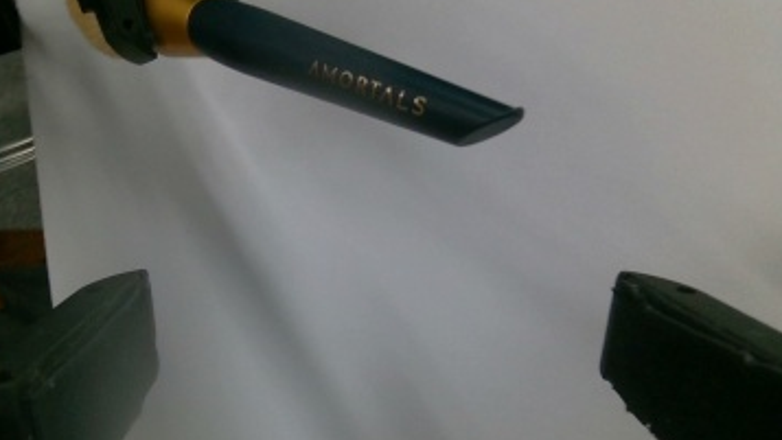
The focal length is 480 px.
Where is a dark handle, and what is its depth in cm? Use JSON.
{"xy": [255, 42], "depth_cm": 12.5}
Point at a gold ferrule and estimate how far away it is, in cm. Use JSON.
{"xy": [171, 18], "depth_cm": 14.0}
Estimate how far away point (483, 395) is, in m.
0.175
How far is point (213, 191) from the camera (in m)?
0.235
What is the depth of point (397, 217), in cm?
22.0
